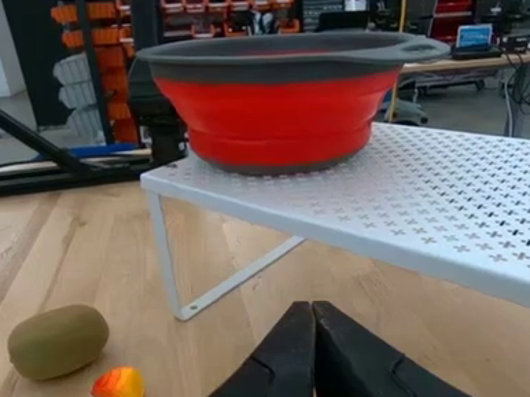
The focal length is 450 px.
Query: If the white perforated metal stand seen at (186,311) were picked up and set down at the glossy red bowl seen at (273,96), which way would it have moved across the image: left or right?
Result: right
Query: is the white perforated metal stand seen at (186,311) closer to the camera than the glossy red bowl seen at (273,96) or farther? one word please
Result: farther
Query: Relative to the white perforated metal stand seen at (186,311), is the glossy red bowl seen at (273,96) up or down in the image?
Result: up
